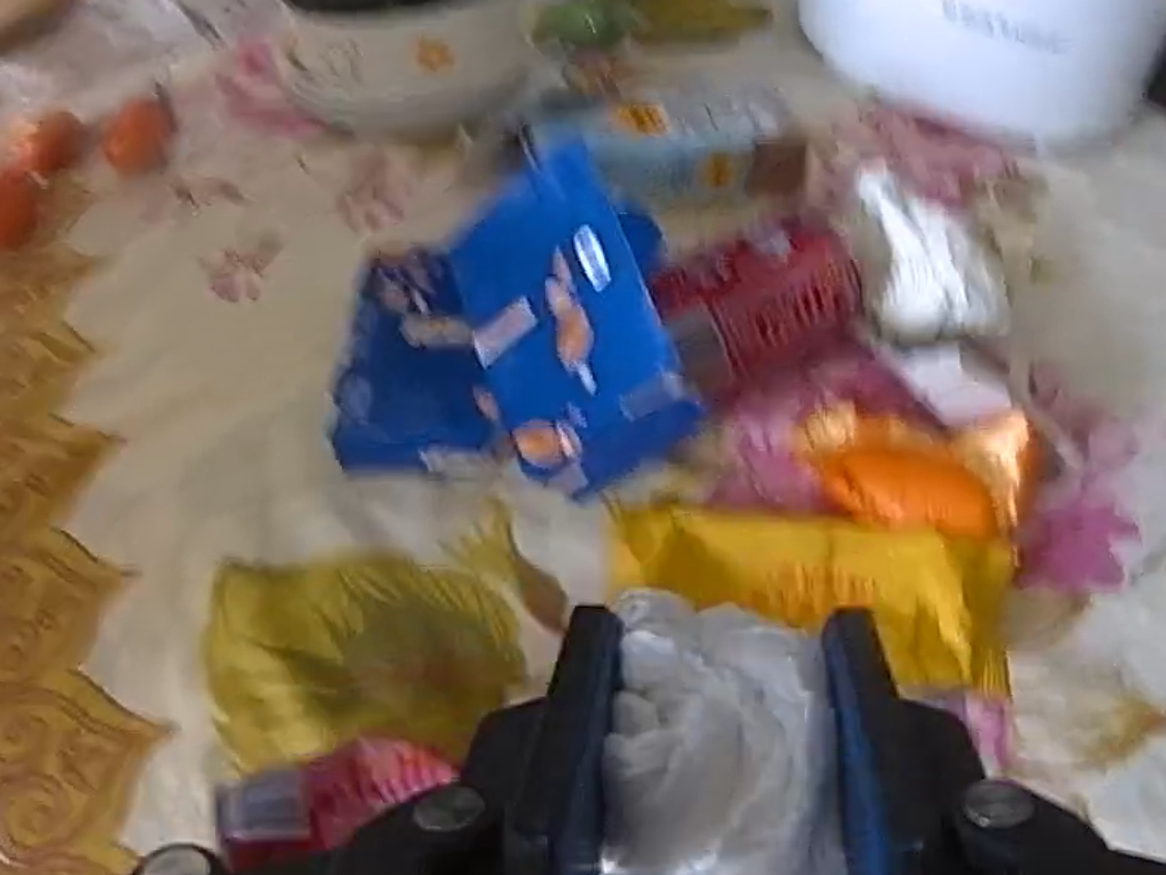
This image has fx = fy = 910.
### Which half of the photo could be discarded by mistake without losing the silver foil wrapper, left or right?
Left.

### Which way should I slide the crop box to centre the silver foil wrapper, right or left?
Right.

